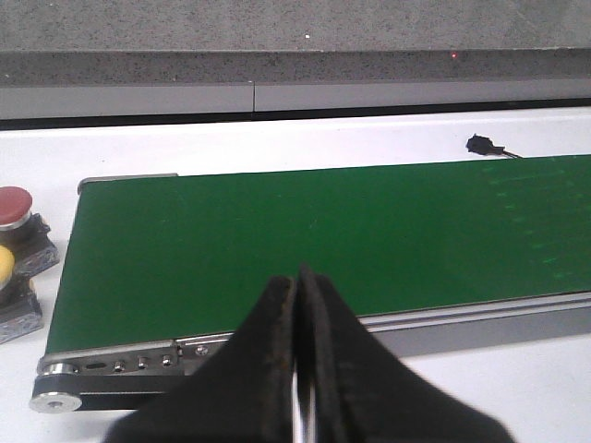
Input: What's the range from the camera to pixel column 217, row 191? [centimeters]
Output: 38 centimeters
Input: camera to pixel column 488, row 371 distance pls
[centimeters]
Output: 36 centimeters
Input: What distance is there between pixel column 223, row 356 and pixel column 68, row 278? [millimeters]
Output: 276 millimeters
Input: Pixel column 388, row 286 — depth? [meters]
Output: 0.33 meters
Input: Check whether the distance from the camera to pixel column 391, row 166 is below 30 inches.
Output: Yep
